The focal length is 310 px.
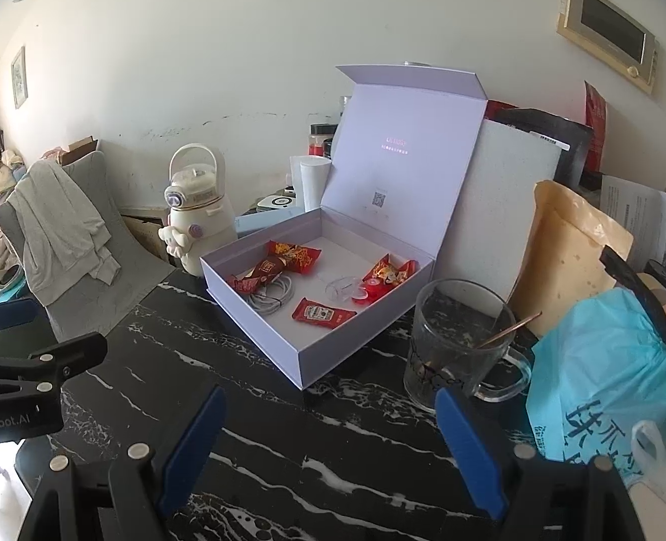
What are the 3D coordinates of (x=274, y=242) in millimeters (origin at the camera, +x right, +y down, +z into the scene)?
(-89, -44, 469)

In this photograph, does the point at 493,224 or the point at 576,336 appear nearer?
the point at 576,336

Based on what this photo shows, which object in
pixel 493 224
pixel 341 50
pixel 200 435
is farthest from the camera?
pixel 341 50

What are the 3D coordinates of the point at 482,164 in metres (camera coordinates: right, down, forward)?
(0.179, -0.132, 0.330)

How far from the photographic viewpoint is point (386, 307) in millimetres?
338

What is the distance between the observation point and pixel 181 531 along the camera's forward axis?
6.42 inches

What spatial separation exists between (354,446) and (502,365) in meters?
0.200

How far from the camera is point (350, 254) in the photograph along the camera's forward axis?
491mm

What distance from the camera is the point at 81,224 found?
28.22 inches

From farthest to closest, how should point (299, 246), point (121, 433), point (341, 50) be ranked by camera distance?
point (341, 50) → point (299, 246) → point (121, 433)

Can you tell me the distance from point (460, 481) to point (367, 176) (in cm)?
40.1

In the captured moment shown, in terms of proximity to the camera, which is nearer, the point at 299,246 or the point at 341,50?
the point at 299,246

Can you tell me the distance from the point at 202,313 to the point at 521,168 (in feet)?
1.449

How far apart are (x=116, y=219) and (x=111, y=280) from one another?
0.212m

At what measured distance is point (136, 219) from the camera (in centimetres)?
98.0

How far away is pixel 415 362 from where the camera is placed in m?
0.245

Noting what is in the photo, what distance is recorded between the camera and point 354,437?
25.1 centimetres

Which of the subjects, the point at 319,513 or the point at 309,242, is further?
the point at 309,242

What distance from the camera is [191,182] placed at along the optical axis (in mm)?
373

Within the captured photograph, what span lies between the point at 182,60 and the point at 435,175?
0.734m

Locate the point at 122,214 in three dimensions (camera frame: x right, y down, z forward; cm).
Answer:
(-82.8, -24.3, 101.3)

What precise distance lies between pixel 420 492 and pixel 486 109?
1.373 feet

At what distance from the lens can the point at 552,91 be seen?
398 millimetres
